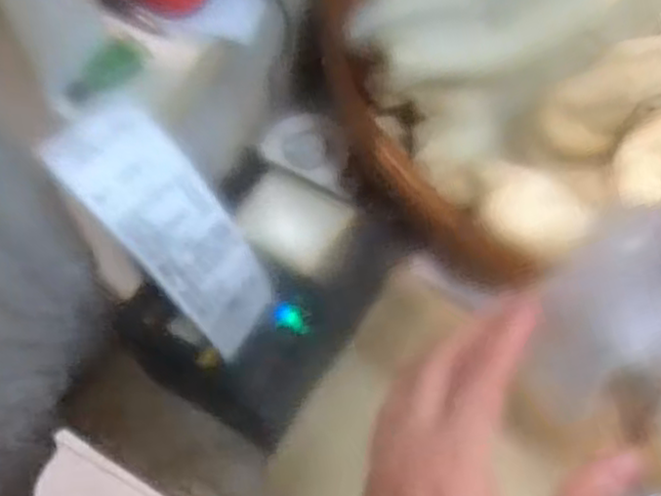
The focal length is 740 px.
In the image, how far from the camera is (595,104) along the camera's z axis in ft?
1.786

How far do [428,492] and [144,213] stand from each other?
0.698 ft

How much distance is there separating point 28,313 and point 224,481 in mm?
186

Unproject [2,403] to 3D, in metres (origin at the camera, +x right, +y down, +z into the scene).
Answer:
(-0.227, 0.108, 0.509)

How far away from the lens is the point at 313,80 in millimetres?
645

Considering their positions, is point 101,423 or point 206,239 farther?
point 101,423

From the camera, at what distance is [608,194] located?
538 millimetres

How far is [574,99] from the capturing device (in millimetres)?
544

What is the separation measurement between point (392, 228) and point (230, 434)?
212 mm

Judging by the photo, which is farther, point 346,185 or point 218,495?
point 346,185

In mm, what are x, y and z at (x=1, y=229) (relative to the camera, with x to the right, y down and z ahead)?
(-190, -10, 425)

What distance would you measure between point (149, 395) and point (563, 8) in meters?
0.444

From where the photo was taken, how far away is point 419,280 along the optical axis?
0.556 metres

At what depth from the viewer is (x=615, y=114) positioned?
1.797ft

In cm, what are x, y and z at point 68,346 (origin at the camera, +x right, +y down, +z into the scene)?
(-19.8, 7.4, 55.7)

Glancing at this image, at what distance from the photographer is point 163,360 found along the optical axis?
0.520 metres

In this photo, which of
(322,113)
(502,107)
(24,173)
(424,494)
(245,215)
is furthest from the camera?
(322,113)

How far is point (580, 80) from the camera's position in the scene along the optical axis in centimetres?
54.4

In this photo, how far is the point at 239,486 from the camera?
54.5cm

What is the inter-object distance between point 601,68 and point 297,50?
249 millimetres

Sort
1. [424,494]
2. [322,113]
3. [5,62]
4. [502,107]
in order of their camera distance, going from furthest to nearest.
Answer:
[322,113], [502,107], [5,62], [424,494]

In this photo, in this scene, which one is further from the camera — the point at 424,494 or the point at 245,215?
the point at 245,215

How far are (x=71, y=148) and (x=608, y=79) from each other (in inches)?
15.01
